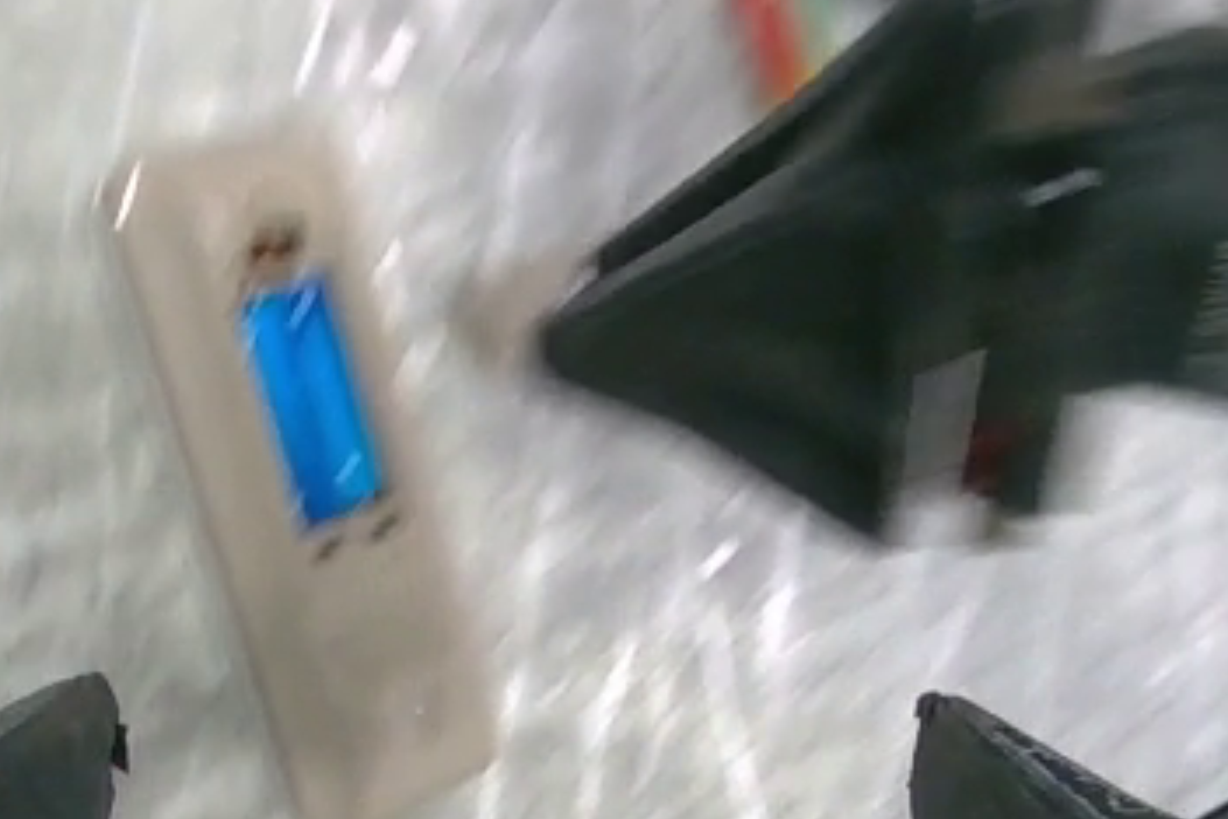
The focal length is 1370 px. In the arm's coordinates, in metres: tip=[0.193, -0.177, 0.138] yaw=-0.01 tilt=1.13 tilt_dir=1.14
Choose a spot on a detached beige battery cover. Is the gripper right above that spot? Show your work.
Detached beige battery cover: pixel (246, 264)
Where the gripper would land: (77, 700)
Offset right in the picture ≈ 0.018 m
Offset up in the picture ≈ 0.078 m
Picture right, in the arm's axes = (cos(yaw), sin(yaw)) = (cos(-0.01), sin(-0.01)) = (1.000, -0.010)
Picture up, in the arm's axes = (-sin(yaw), cos(yaw)) = (0.010, 1.000)
Move = offset right × picture right + offset up × picture up = 0.018 × (1.000, -0.010) + 0.078 × (0.010, 1.000) = (0.019, 0.078) m
Goal = tip + move = (0.193, -0.177) + (0.019, 0.078) = (0.212, -0.099) m
Length of the move = √(0.019² + 0.078²) = 0.080 m
Lined up (within 0.02 m)? 0.080 ≥ 0.02, so no
